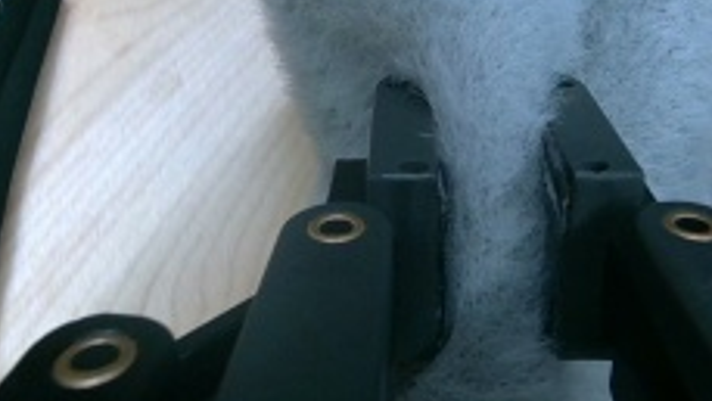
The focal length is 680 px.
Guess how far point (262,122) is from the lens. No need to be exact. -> 0.21 m
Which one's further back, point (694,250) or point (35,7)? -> Point (35,7)
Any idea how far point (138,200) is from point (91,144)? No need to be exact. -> 0.02 m
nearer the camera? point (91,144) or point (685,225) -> Point (685,225)
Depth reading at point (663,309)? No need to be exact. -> 0.06 m
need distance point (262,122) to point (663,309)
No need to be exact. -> 0.16 m
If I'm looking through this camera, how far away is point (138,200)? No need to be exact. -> 0.20 m
